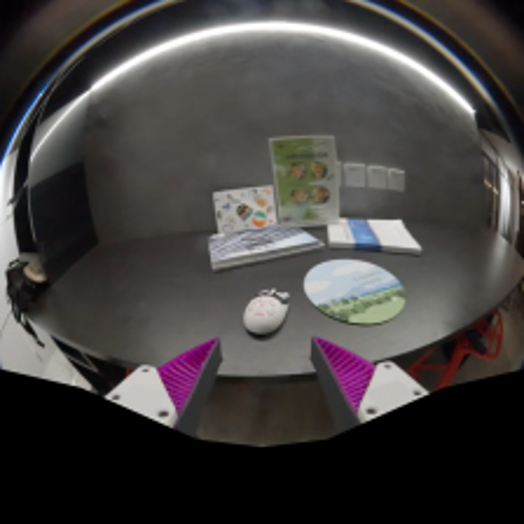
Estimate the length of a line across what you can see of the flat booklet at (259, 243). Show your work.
True size ~ 31.1 cm
Edges: (208, 254), (309, 233)
Apparent size = sqrt((309 - 208)**2 + (254 - 233)**2) = 103 px
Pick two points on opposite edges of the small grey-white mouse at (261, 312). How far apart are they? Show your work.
True size ~ 6.6 cm
Edges: (244, 312), (286, 312)
Apparent size = 286 - 244 = 42 px
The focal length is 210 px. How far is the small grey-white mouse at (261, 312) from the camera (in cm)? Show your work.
Depth = focal length * true size / apparent size = 210 * 6.6 / 42 = 33.0 cm
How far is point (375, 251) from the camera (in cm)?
52.2
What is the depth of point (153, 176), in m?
0.69
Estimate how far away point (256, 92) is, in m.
0.54
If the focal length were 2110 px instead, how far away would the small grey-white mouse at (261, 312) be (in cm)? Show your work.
Depth = focal length * true size / apparent size = 2110 * 6.6 / 42 = 331.6 cm
